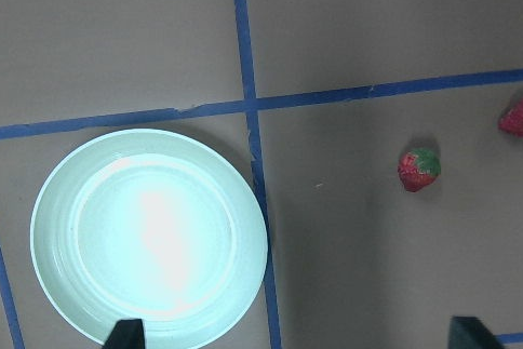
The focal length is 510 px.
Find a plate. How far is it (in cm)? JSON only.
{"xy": [148, 232], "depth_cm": 43.7}
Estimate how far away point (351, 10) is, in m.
0.398
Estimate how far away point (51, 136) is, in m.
0.424
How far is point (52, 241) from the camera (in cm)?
42.9
